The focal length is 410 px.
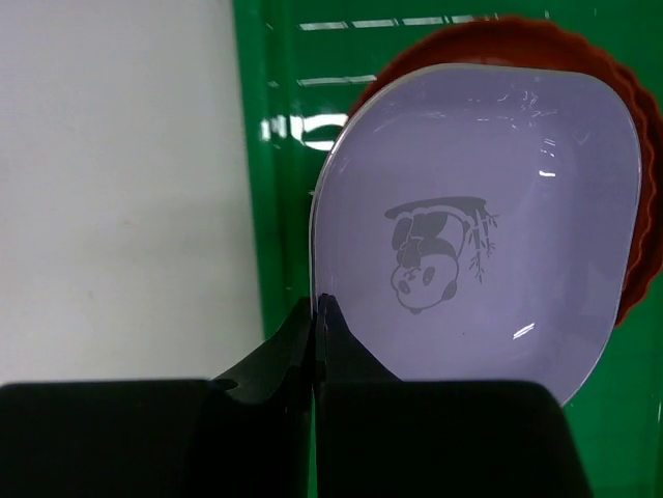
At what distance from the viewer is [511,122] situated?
0.559 ft

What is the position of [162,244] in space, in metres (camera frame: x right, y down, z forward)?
(-0.096, -0.004, 0.229)

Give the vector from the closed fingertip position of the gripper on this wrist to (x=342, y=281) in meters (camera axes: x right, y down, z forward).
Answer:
(0.009, -0.007, 0.026)

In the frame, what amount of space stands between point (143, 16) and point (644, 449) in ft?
1.279

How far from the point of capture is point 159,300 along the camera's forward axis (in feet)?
0.772

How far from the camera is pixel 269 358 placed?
0.089 m

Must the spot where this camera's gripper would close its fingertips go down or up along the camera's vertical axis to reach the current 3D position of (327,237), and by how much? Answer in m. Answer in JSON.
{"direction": "up", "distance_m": 0.025}

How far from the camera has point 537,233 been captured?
0.186 m

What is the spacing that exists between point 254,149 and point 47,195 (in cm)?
11.7

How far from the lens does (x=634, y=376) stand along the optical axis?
0.251m

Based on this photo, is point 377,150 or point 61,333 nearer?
point 377,150

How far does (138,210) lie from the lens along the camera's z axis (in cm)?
22.5

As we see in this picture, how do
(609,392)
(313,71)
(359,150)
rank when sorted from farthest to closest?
(609,392) → (313,71) → (359,150)

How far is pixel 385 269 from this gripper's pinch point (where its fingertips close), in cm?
4.2

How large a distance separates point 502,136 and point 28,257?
0.836 ft

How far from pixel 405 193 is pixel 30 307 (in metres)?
0.221

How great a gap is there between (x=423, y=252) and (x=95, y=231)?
0.179 meters

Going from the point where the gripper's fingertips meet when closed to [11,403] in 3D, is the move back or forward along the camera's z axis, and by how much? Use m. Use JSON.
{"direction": "back", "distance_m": 0.117}

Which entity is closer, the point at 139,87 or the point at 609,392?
the point at 139,87

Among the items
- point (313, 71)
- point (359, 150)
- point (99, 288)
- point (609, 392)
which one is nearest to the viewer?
point (359, 150)

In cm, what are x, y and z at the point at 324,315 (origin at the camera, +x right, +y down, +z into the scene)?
(-0.3, 1.9, 12.0)

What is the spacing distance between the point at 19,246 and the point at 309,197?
6.50 inches

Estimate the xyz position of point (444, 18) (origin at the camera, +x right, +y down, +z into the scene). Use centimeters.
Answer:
(5.7, -12.0, 20.8)

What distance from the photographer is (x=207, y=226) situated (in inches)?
8.99

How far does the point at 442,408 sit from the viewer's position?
0.104 ft

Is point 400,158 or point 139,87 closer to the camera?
point 400,158

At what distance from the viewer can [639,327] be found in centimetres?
24.5
